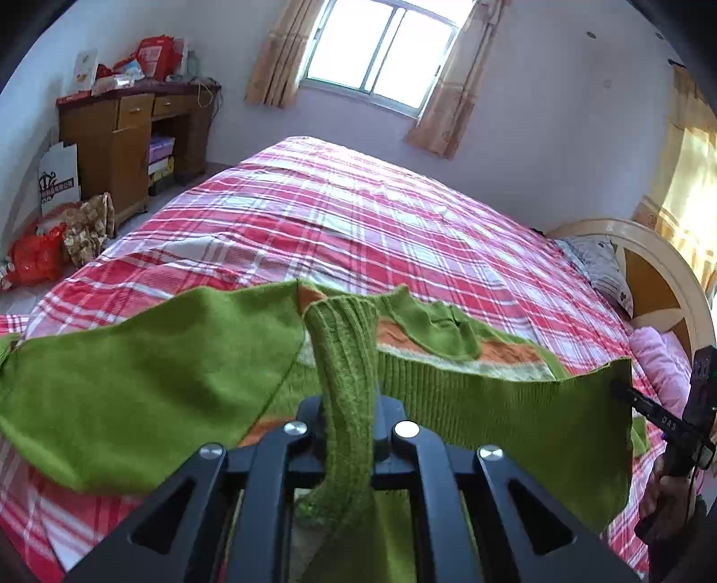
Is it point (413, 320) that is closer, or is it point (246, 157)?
point (413, 320)

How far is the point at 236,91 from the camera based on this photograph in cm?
154.7

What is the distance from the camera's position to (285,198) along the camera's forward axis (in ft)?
1.464

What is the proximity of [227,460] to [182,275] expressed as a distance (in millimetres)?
220

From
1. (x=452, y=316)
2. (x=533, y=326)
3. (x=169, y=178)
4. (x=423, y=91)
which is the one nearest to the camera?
(x=452, y=316)

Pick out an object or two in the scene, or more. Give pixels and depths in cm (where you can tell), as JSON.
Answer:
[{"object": "red plaid bed", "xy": [359, 224], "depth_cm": 46.7}, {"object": "wooden desk", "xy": [130, 130]}, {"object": "pillow", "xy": [597, 265]}, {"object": "green knit sweater", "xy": [148, 373], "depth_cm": 14.1}, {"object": "wooden headboard", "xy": [656, 269]}]

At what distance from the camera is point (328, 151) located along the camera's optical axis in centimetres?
98.3

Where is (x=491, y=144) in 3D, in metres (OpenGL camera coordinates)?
(1.071, 1.195, -1.803)

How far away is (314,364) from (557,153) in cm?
267.1

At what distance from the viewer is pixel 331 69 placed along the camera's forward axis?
159.2 cm

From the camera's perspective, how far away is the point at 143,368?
142 millimetres

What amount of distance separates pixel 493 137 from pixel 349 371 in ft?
7.773

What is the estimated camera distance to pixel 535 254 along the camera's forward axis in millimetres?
916

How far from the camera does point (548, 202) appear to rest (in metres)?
1.972

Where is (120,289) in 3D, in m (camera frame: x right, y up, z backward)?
(-0.222, 0.005, -0.186)

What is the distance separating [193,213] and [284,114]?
1.880 m

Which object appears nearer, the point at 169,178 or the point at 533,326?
the point at 533,326

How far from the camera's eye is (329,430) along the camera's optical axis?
78 millimetres
